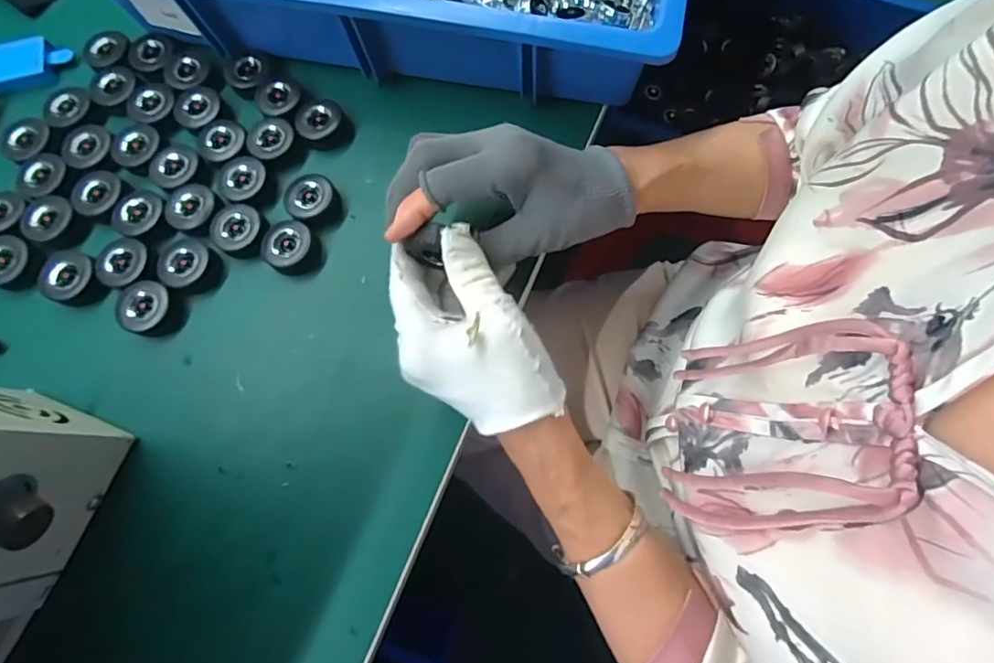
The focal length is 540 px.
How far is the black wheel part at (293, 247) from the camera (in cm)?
39.9
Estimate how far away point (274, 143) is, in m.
0.418
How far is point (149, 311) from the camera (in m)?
0.377
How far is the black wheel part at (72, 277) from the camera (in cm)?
38.9
